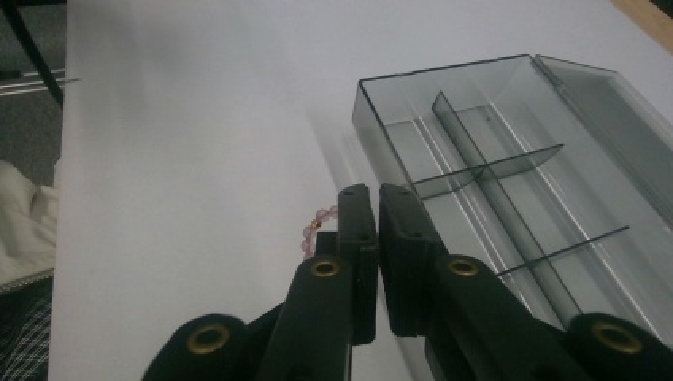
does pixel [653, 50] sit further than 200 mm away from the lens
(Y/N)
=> Y.
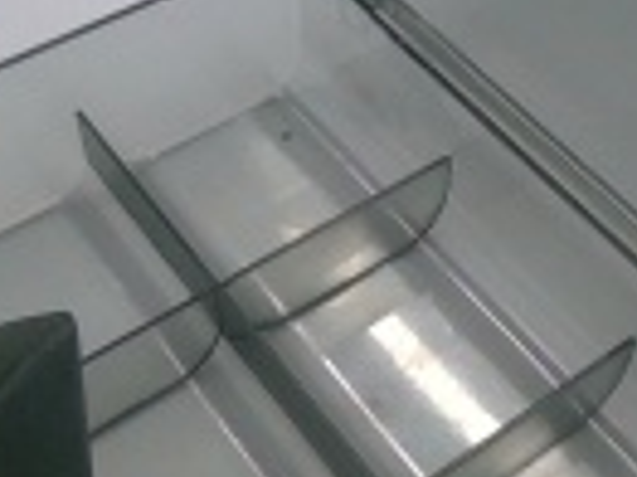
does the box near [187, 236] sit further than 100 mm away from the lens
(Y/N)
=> Y.
